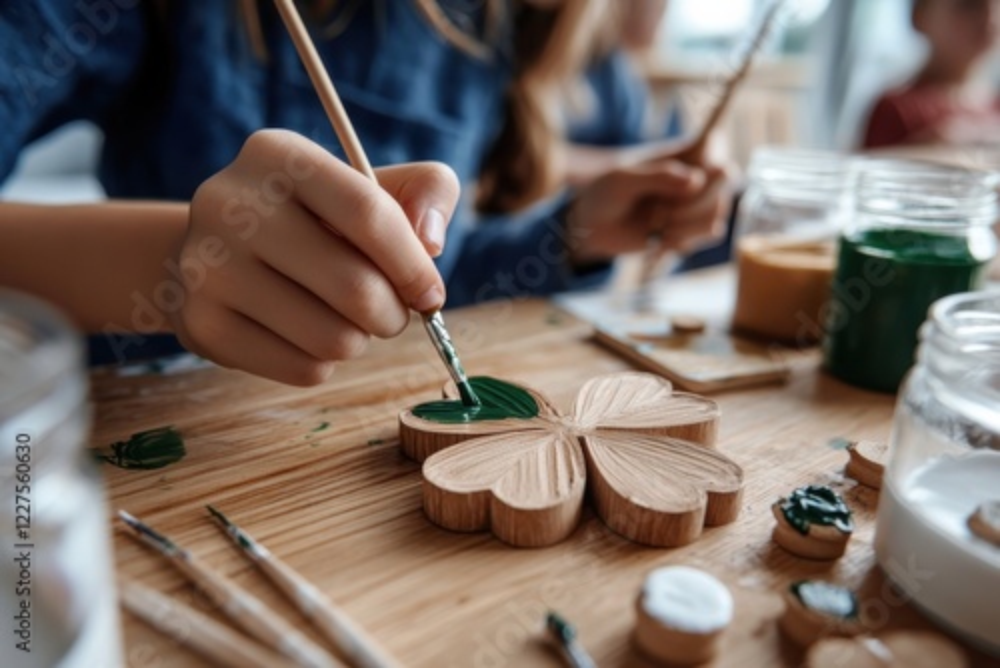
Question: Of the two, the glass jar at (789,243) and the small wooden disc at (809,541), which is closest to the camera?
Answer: The small wooden disc.

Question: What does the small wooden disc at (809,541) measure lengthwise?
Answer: 0.9 in.

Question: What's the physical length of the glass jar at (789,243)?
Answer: 3.8 in.

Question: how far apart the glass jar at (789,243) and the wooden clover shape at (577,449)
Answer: 9.2 in.

